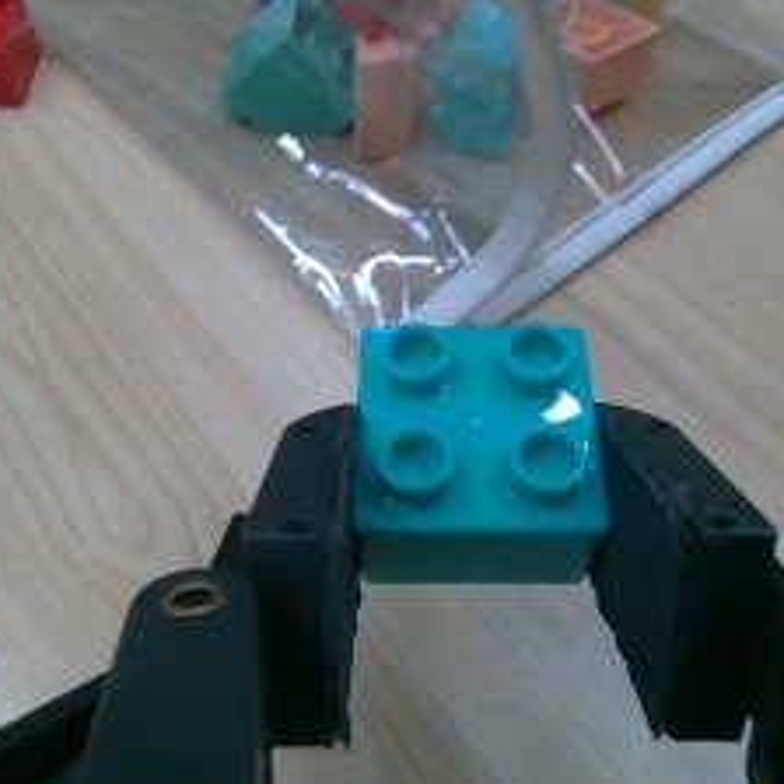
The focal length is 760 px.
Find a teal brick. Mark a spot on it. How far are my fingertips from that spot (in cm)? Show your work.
Where the fingertips would meet: pixel (472, 471), depth: about 11.2 cm
Teal brick: pixel (481, 505), depth: about 8.8 cm
Ahead = object depth - fingertip depth = 8.8 - 11.2 = -2.4 cm
Right of the fingertips: about -0.1 cm
Down from the fingertips: about 0.2 cm
Distance = sqrt(ahead^2 + right^2 + down^2) = sqrt((-2.4)^2 + (-0.1)^2 + 0.2^2) = 2.4 cm
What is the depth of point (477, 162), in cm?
22.7
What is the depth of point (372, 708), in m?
0.139
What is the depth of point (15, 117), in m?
0.227
